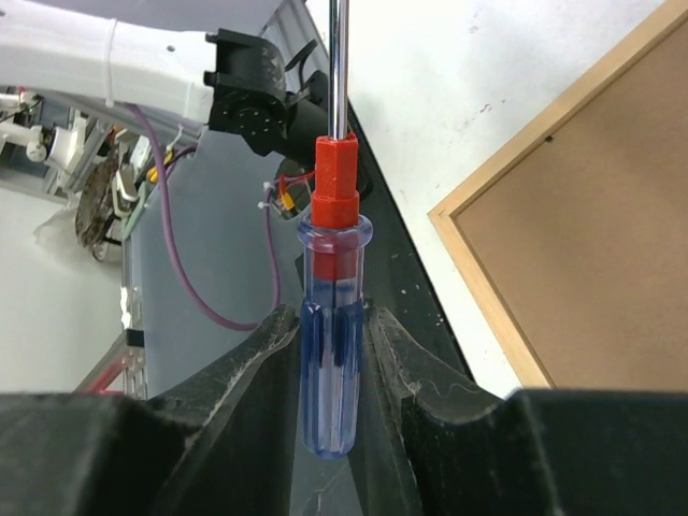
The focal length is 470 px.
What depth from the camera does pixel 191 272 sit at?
0.69 meters

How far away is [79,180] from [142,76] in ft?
3.64

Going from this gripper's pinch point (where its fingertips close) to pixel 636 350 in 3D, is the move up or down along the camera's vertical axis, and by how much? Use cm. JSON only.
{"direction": "down", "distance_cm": 3.3}

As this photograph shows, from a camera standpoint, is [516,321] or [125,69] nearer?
[516,321]

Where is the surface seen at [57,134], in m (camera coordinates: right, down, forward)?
(-0.795, -0.341, 1.275)

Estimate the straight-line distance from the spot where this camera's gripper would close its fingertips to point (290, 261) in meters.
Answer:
0.37

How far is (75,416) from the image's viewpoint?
0.03 metres

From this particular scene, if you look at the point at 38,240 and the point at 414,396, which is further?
the point at 38,240

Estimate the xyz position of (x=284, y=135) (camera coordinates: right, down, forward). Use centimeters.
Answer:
(-5.8, -11.8, 45.0)

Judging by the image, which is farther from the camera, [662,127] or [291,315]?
[662,127]

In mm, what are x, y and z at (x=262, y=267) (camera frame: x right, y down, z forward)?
(-96, 11, 555)

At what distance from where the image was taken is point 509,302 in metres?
0.32

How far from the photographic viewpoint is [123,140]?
103.4cm

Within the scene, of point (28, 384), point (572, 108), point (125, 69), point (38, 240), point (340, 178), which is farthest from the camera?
point (38, 240)

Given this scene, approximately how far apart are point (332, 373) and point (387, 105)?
0.38 metres

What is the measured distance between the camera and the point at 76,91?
383 millimetres

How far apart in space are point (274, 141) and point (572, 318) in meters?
0.31

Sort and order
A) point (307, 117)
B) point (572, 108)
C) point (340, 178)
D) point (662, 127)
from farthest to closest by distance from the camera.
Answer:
1. point (307, 117)
2. point (572, 108)
3. point (662, 127)
4. point (340, 178)

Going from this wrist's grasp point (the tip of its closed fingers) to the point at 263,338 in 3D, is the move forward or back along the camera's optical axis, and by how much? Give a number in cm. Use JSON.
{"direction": "back", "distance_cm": 3.8}

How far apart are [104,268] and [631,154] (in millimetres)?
2752

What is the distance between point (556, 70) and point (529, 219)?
0.12 meters

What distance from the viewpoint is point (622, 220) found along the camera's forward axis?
0.28 meters

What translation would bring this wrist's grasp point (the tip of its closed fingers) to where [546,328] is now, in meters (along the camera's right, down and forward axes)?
(0.133, 0.027, 0.147)

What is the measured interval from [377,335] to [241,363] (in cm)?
3.5

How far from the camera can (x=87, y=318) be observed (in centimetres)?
238.3

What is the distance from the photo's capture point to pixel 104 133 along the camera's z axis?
1220 millimetres

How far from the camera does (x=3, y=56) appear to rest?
346 mm
